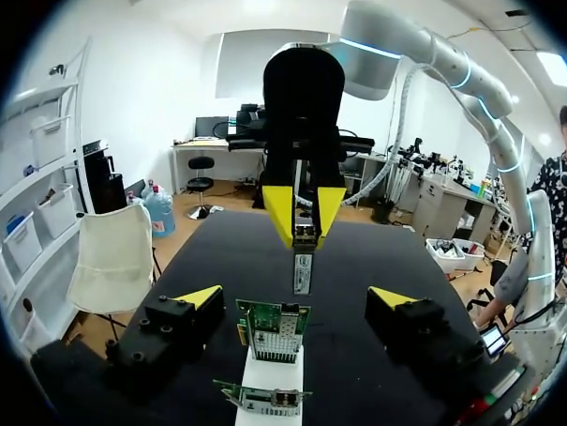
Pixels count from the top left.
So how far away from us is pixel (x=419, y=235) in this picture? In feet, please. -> about 5.5 ft
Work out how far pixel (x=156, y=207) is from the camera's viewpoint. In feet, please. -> about 5.2 ft
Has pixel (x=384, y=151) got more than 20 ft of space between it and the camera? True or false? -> false
